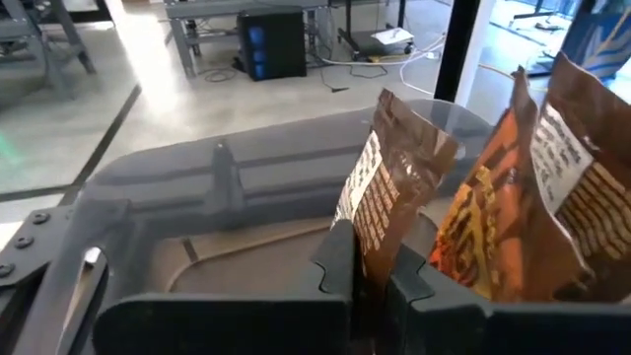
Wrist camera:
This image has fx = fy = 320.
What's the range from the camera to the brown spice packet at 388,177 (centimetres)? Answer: 8.2
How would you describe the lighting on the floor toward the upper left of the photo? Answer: Bright, with a glaring reflection
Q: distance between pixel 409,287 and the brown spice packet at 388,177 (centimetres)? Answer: 2.9
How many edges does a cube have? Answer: Twelve edges
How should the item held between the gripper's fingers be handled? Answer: It should be held gently but securely, so that its wrapping is not crushed or torn.
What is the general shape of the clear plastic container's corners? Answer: Rounded
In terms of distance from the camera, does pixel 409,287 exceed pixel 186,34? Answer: no
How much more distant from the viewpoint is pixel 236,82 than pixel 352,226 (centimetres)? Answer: 243.1
